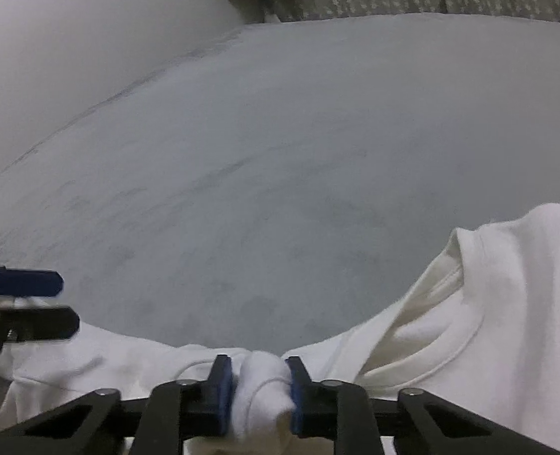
The distance from the camera to the point at 457,152 comes out to 29.7cm.
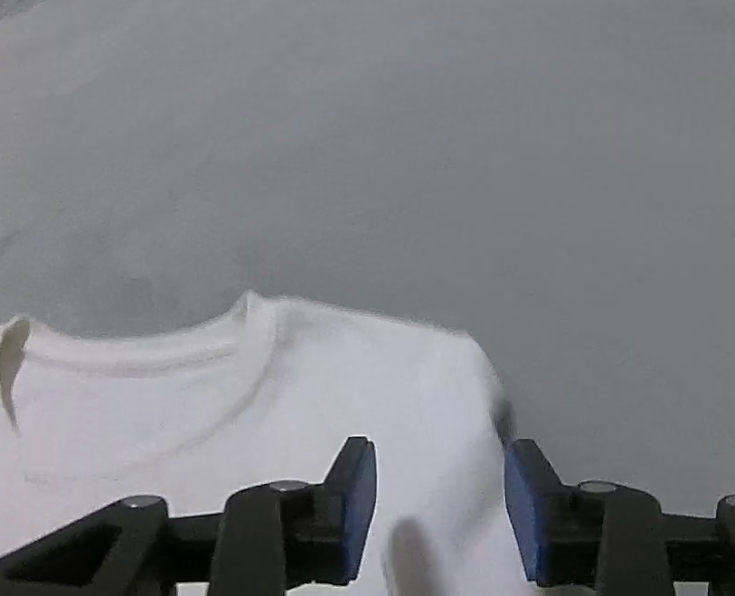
The distance from the camera to the point at 655,183 comes out to 29.6cm.
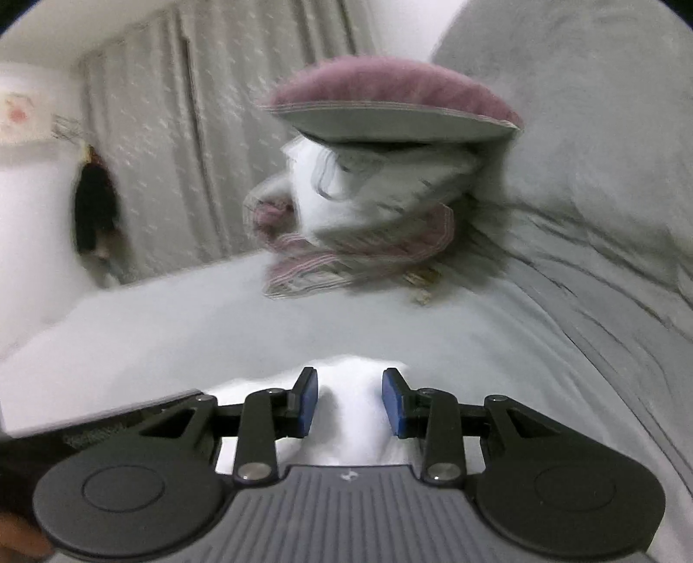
The distance from the camera to the point at 147,66 comes out to 182.5cm.
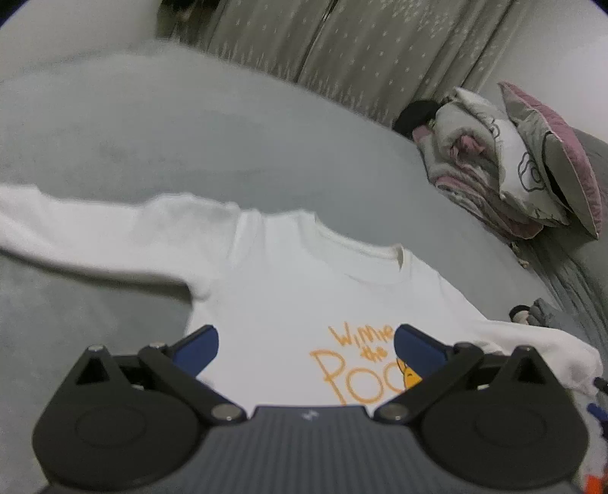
The distance from the camera to the point at 275,111 comes out to 71.0cm.
